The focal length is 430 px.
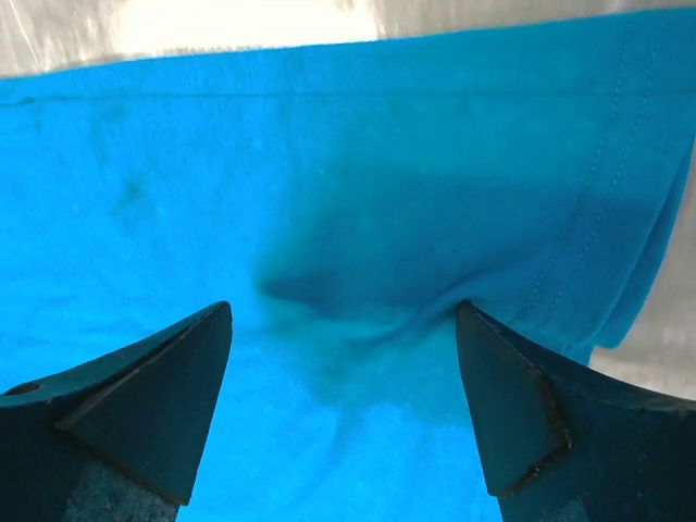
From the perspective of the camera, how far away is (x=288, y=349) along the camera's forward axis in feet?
0.562

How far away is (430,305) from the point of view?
147 mm

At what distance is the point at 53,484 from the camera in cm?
6.5

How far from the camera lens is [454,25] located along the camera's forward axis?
4.37 inches

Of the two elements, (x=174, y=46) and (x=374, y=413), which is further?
(x=374, y=413)

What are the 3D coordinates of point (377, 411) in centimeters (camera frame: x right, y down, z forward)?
(0.9, 6.3, 17.6)

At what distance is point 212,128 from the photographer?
0.451 ft

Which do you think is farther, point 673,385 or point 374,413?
point 374,413

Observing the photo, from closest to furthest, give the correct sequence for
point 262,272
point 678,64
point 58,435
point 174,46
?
point 58,435 < point 678,64 < point 174,46 < point 262,272

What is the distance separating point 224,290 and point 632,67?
146 millimetres

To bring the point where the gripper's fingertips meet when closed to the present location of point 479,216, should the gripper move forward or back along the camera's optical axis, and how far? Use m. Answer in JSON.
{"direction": "back", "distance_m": 0.019}

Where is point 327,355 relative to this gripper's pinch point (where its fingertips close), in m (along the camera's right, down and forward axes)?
(-0.006, 0.019, 0.019)

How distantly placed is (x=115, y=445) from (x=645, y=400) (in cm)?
9.0

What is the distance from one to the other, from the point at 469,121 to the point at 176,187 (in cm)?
10.1

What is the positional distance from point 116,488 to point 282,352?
0.095 m

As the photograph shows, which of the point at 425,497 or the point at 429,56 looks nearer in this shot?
the point at 429,56

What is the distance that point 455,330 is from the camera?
0.490 ft

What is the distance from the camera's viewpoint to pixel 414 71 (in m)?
0.118

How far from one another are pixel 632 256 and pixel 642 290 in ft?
0.043

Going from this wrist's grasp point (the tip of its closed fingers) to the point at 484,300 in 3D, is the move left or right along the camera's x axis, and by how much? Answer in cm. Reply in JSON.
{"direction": "right", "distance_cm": 4.8}

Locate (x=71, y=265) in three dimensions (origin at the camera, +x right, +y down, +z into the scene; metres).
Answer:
(-0.117, 0.003, 0.174)

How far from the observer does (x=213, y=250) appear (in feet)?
0.518

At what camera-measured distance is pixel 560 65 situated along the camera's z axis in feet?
0.359

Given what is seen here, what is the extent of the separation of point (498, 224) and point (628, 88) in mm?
48

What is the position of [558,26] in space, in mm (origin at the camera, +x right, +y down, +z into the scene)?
(51, -58, 106)

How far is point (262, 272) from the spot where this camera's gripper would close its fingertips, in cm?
3.3

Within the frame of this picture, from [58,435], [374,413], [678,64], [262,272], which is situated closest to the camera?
[58,435]
